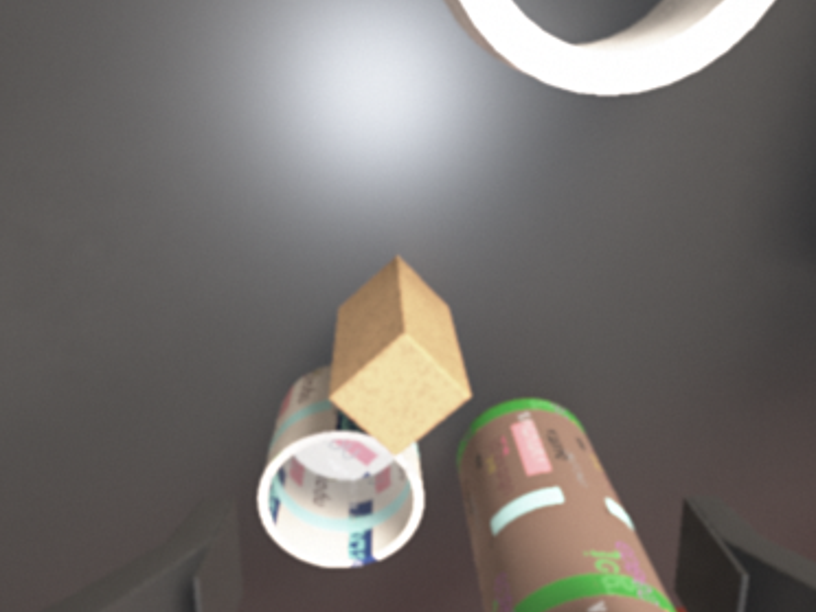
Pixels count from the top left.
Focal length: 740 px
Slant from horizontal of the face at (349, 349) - 90°
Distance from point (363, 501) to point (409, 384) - 10 cm
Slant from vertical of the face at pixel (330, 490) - 2°
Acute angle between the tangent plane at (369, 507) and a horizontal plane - 89°
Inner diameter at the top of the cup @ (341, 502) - 5 cm
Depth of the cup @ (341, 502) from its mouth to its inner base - 5 cm
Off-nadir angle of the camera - 21°
